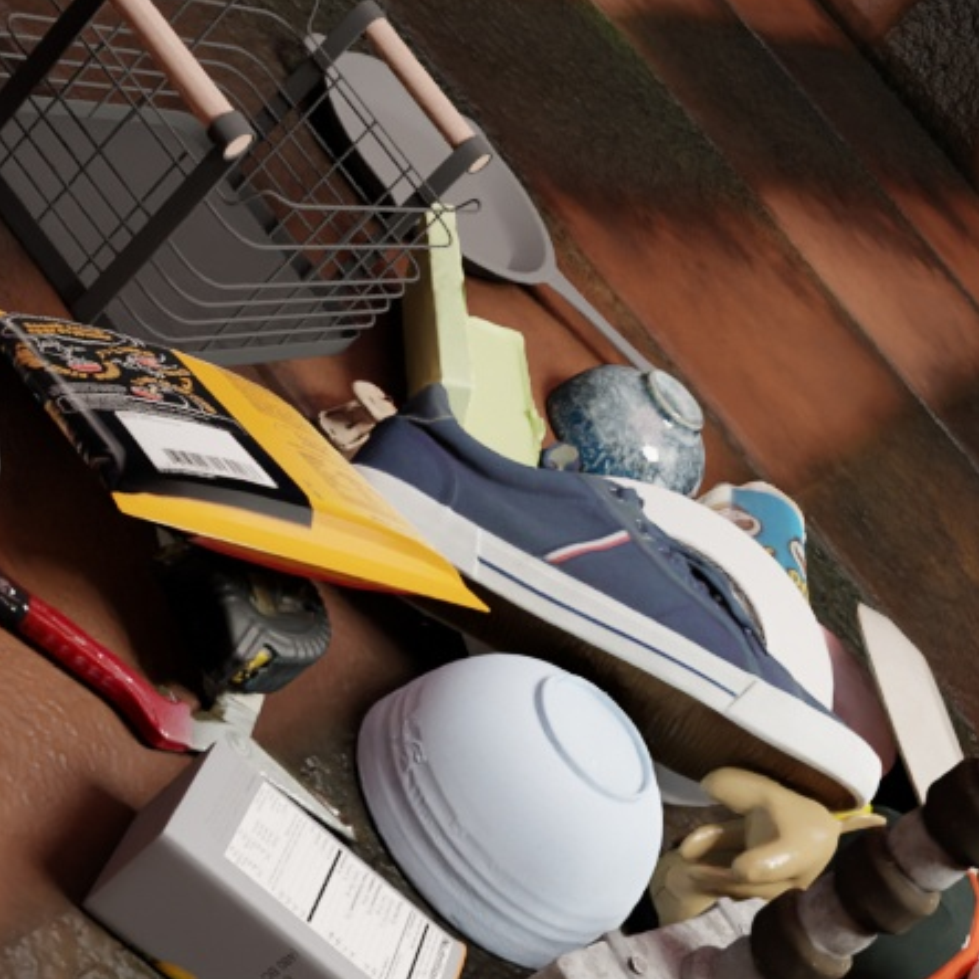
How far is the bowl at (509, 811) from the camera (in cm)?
89.1
